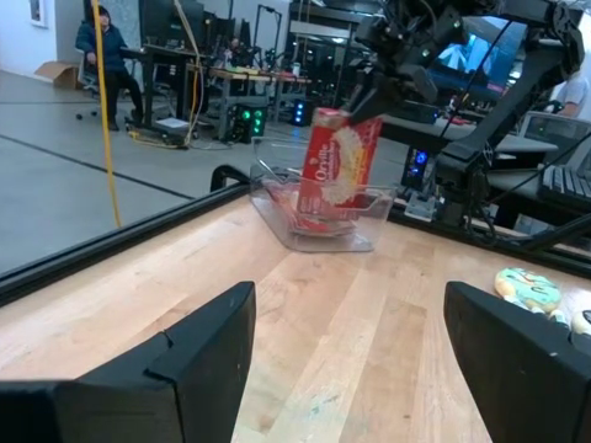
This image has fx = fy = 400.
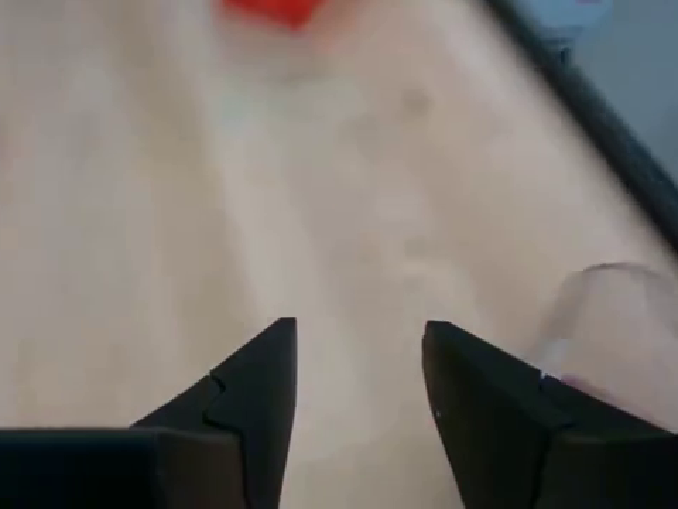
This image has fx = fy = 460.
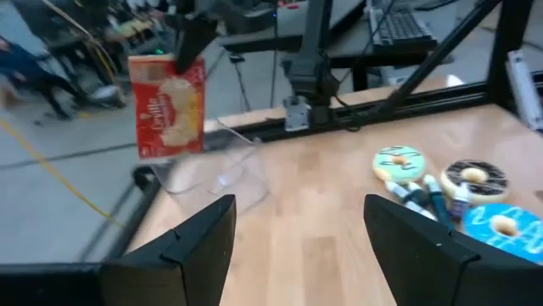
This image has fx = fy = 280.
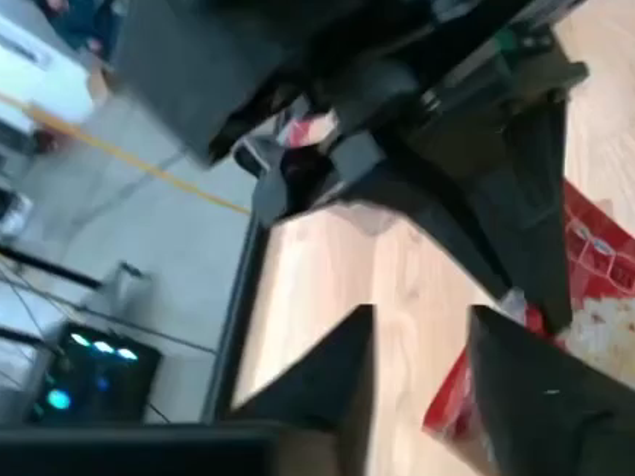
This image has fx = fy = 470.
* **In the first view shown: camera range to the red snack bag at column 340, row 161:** 1.8ft
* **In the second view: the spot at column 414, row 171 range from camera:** 1.2ft
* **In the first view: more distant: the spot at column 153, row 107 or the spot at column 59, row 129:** The spot at column 153, row 107
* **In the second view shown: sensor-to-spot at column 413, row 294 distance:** 1.0ft
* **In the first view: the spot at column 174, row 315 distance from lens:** 1.2ft
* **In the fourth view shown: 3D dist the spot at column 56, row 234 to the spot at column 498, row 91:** 20.0ft
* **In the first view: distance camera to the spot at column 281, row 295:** 1.4ft
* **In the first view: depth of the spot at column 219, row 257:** 1.6ft
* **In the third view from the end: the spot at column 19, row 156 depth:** 1.1ft
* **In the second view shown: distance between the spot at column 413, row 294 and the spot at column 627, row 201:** 0.6ft
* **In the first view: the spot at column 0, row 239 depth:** 6.9ft
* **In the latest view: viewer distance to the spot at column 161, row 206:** 11.9ft
